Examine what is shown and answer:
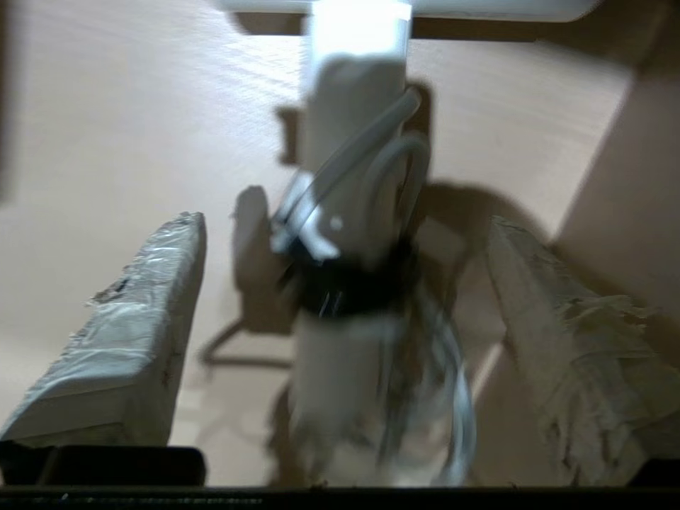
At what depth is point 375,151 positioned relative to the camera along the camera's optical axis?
141 mm

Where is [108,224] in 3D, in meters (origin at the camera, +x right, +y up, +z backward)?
(-0.108, 0.014, -0.203)

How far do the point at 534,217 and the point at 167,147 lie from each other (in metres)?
0.17

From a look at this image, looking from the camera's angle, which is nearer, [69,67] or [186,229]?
[186,229]

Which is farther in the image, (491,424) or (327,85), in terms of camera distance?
(491,424)

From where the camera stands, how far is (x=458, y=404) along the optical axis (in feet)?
0.76

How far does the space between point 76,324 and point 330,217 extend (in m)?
0.16

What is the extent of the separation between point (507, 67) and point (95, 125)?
6.90 inches

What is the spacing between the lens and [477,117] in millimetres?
195

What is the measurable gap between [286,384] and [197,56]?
6.35 inches

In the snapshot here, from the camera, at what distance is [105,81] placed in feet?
0.60

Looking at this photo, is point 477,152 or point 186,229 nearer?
point 186,229

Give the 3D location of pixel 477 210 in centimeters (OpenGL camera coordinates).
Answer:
(6.1, 2.0, -20.8)

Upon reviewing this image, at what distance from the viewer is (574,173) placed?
20.0 cm

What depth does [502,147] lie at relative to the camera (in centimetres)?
20.0

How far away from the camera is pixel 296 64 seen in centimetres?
18.6

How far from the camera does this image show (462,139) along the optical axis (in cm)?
19.8

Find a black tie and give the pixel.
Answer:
(348, 291)
